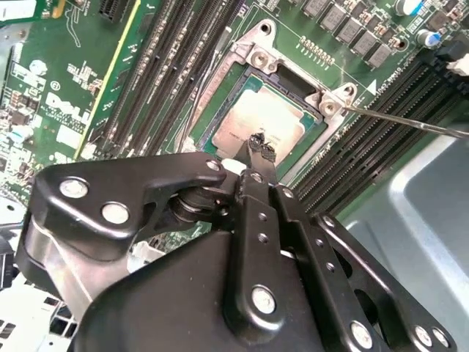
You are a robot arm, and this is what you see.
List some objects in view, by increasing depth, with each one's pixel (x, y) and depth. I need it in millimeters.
metal lever rod: [425, 127]; 111 mm
cylindrical capacitor: [428, 39]; 136 mm
cylindrical capacitor: [38, 67]; 155 mm
gray metal panel: [416, 225]; 159 mm
green motherboard: [102, 79]; 160 mm
cylindrical capacitor: [19, 134]; 169 mm

